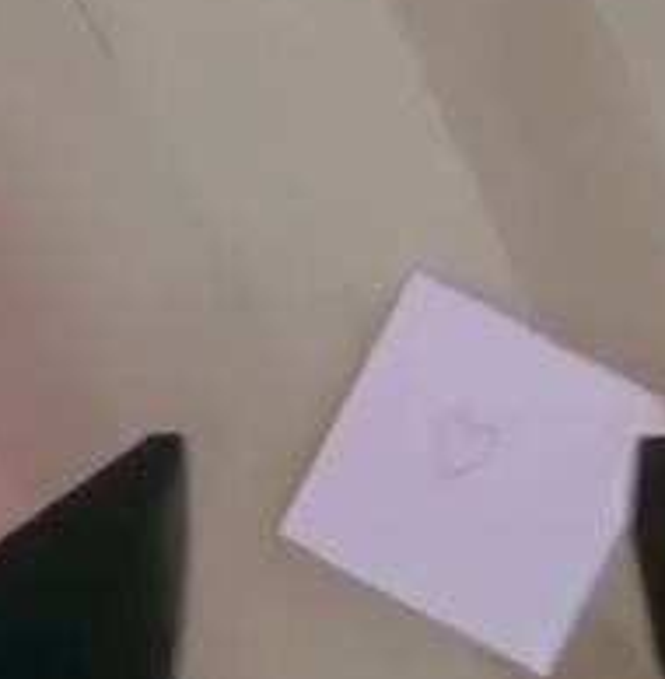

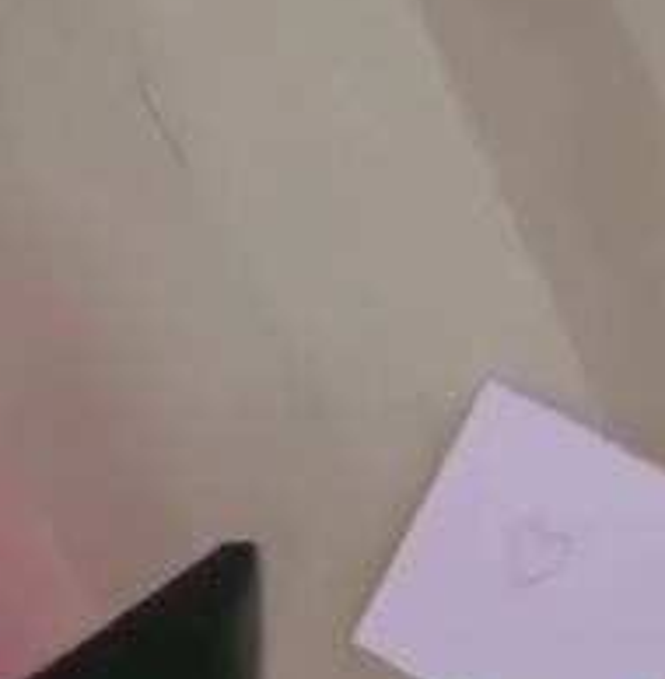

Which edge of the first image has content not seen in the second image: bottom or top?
Bottom.
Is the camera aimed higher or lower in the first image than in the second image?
Lower.
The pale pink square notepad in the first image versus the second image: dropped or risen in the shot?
Risen.
